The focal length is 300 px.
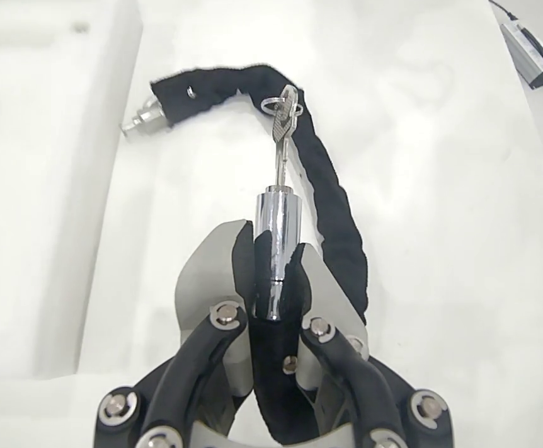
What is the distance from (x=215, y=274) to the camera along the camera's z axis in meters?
0.100

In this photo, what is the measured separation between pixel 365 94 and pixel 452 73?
9.6cm

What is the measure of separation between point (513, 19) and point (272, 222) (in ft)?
5.452

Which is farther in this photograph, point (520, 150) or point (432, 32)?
point (432, 32)

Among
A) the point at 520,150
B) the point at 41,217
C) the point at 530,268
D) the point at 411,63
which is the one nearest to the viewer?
the point at 41,217

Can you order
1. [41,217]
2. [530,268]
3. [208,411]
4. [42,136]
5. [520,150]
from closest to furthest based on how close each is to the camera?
1. [208,411]
2. [41,217]
3. [42,136]
4. [530,268]
5. [520,150]

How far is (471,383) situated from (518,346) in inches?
1.89

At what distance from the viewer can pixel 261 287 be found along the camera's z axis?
4.41 inches

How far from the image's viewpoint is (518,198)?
247 mm

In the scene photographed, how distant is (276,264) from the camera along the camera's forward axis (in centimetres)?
11.5

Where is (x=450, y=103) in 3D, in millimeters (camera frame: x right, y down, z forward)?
(163, -111, 277)

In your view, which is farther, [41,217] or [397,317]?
[397,317]

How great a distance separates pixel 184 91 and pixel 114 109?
56mm

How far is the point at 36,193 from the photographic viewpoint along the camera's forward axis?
0.183 metres

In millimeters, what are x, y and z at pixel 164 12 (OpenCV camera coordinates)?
(-100, -198, 291)

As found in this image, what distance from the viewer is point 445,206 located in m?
0.240

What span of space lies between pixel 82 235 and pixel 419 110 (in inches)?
11.35

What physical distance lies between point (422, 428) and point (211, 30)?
32.9 cm

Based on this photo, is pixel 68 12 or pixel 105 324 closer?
pixel 105 324

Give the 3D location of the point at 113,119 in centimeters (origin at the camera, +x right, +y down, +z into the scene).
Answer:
(-12.1, -8.0, 23.5)

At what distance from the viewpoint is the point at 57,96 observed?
21.2 cm

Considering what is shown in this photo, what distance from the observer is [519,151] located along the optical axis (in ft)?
0.867

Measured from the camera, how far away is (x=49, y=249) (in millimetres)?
169
